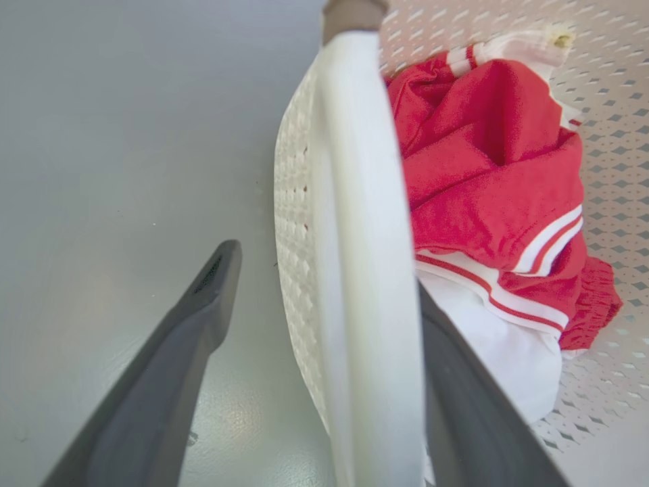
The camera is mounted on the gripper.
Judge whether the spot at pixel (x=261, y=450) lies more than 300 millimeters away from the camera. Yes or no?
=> No
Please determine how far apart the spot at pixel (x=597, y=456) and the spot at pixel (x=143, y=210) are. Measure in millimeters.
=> It comes to 268 millimeters.
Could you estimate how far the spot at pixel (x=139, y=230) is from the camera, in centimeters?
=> Maybe 17.8 centimeters.
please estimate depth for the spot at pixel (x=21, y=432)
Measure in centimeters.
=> That's 16.6 centimeters.
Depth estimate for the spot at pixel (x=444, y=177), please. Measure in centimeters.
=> That's 16.5 centimeters.
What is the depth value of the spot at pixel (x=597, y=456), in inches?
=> About 6.7 inches from the camera.
